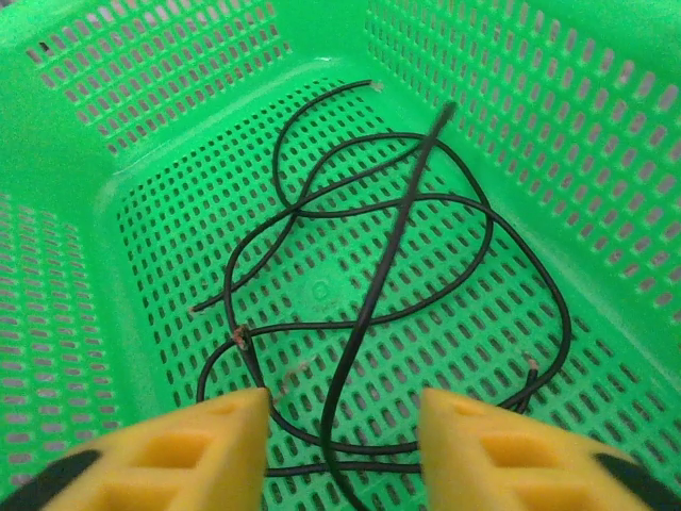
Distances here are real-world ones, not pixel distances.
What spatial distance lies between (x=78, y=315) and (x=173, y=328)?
43mm

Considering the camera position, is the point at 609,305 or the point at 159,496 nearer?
the point at 159,496

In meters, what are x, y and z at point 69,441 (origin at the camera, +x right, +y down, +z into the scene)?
(-0.102, 0.070, 0.152)

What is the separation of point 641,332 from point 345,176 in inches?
5.94

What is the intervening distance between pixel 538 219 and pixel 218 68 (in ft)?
0.685

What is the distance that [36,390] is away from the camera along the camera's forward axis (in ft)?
0.508

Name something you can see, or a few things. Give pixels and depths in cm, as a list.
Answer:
- green basket [511, 95]: 17.0 cm

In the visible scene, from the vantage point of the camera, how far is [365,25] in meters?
0.239

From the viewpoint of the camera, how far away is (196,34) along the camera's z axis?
0.798 feet

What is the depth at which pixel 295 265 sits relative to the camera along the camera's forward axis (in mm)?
209

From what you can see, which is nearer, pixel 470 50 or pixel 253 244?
pixel 470 50

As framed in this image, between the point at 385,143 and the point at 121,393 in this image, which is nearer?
the point at 121,393

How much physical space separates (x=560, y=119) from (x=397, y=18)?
107 millimetres

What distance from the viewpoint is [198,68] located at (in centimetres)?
25.6

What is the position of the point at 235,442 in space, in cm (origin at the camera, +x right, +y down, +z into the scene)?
(-1.8, 3.1, 6.7)

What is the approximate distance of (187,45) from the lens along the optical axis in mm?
245

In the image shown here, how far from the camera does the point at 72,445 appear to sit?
0.498ft

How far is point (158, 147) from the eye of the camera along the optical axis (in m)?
0.268
